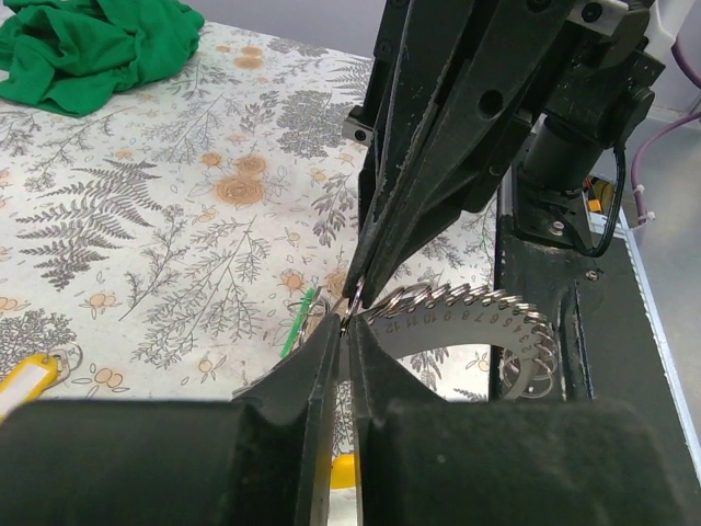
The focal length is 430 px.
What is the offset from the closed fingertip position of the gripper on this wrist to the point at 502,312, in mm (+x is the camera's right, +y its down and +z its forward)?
(63, -1, 20)

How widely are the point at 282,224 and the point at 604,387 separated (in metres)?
0.270

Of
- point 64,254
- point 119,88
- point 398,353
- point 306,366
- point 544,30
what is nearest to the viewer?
point 306,366

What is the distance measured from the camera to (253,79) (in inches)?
21.20

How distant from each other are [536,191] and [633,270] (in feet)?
0.374

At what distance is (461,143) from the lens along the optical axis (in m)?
0.144

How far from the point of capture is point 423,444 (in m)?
0.032

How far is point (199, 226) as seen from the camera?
0.348 metres

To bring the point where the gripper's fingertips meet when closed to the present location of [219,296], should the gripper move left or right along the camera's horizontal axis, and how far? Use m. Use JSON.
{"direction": "left", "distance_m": 0.091}

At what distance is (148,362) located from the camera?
26.1 centimetres

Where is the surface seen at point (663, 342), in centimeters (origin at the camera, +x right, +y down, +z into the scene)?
(23.5, 5.6, 31.9)

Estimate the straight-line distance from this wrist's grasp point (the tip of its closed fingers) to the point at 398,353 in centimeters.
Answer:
3.6

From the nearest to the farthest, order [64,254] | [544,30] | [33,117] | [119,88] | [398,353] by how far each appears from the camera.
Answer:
[544,30] → [398,353] → [64,254] → [33,117] → [119,88]

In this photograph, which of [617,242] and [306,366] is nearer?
[306,366]

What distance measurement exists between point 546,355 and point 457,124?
0.361 ft

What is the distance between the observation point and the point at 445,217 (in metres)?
0.190

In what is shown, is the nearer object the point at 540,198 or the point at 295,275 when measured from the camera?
the point at 295,275

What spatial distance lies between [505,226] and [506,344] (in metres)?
0.240

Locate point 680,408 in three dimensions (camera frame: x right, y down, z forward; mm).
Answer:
(219, 93, 281)

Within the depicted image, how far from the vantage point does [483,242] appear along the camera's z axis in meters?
0.379

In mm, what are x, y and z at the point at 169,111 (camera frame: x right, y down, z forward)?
(-201, -172, 461)

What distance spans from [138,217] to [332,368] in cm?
30.6

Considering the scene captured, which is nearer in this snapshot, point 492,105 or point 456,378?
point 492,105

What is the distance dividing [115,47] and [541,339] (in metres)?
0.545

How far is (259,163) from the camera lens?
41.6 centimetres

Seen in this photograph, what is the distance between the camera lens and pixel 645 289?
358mm

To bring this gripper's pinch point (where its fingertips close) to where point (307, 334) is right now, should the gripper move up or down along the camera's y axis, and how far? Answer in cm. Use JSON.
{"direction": "down", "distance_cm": 2.6}
